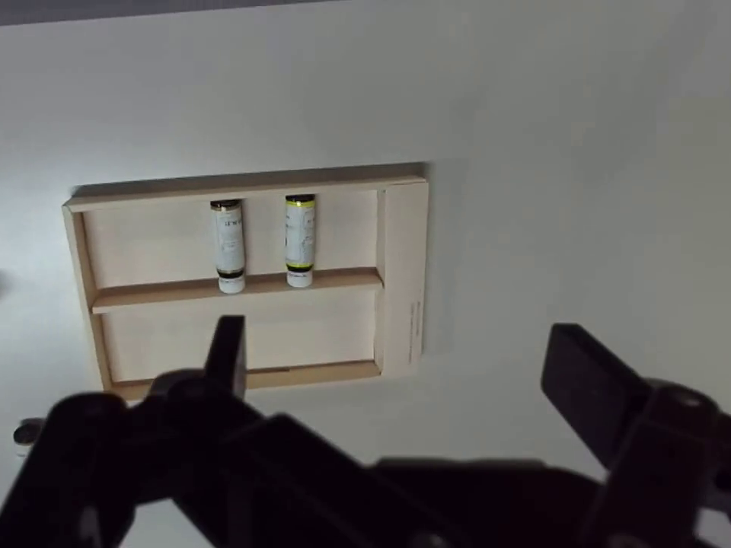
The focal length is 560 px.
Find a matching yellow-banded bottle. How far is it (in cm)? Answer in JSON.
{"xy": [301, 235], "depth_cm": 45.7}
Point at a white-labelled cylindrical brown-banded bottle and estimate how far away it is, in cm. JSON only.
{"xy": [229, 242], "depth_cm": 45.1}
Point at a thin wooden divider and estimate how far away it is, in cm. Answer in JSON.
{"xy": [147, 295], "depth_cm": 46.9}
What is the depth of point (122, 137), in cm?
43.3
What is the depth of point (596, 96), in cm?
47.8
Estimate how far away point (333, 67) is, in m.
0.437
